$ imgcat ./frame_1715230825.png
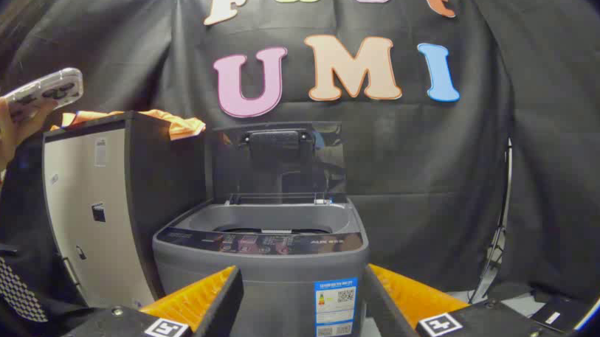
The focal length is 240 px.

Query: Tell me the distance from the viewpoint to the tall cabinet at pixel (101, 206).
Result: Approx. 33.1 cm
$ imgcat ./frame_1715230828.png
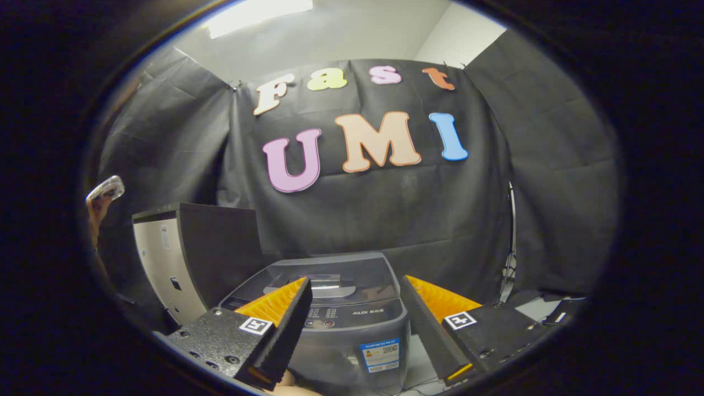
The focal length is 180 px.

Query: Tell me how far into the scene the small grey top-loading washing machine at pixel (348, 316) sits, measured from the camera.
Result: Approx. 25.3 cm
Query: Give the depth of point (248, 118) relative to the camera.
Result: Approx. 86.0 cm
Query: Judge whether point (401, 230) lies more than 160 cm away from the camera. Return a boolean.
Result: False
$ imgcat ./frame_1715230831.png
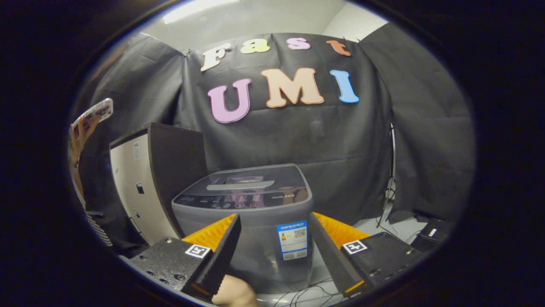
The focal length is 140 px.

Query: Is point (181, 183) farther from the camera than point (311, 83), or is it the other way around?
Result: Point (311, 83)
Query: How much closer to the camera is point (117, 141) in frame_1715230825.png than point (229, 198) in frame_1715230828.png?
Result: 47.3 cm
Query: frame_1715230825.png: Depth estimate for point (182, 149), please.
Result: Approx. 53.6 cm
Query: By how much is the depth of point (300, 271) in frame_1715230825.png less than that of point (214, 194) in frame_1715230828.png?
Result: 51.3 cm
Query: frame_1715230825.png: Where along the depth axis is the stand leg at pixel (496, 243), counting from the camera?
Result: Approx. 83.2 cm
